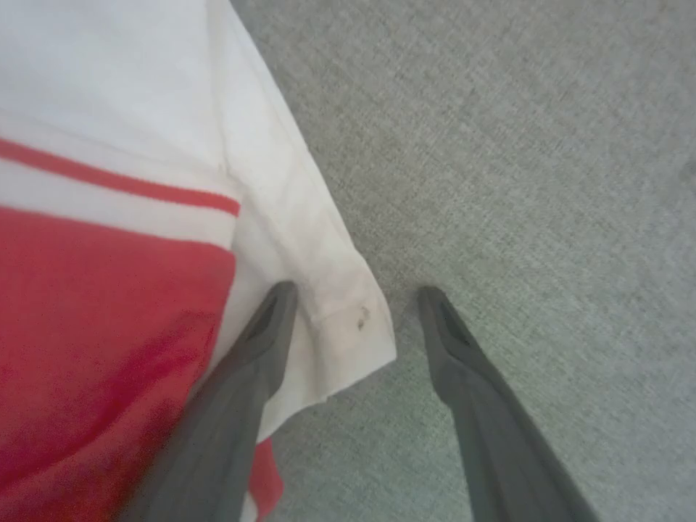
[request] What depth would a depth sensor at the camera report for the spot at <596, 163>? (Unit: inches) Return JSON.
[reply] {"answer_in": 3.7}
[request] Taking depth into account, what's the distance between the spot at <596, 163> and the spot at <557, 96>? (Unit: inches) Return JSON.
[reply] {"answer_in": 0.8}
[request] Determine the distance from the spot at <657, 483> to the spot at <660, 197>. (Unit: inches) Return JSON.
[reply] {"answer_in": 3.5}
